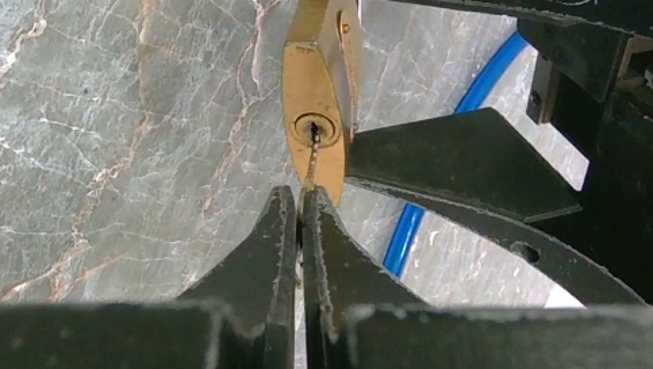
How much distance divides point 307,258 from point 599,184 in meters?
0.126

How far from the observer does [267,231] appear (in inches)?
4.34

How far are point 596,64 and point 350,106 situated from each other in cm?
7.6

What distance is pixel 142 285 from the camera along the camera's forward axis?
0.795ft

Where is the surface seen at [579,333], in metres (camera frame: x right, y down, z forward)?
(0.014, 0.008, 0.035)

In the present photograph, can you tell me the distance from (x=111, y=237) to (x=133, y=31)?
0.257 ft

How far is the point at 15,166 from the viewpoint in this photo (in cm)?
18.5

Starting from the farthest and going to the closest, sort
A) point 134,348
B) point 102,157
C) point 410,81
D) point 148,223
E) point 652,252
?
point 410,81 → point 148,223 → point 102,157 → point 652,252 → point 134,348

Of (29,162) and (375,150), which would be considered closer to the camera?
(29,162)

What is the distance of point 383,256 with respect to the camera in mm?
382

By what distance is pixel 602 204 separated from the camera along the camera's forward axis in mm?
189

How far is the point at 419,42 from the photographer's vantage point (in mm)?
333

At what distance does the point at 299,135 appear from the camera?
6.84 inches

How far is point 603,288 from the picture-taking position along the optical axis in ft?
0.585

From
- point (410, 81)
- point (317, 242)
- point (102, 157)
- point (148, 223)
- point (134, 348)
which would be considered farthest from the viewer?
point (410, 81)

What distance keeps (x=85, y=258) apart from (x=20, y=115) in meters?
0.062

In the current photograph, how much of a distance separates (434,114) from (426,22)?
0.065 meters

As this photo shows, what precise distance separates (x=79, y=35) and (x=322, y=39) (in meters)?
0.084

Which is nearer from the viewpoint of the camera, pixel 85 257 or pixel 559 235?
pixel 559 235

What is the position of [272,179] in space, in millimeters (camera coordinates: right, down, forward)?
(-26, -3, 279)

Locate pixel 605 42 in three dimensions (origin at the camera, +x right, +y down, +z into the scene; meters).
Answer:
(0.082, -0.042, 0.171)

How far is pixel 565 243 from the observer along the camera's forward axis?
181 millimetres
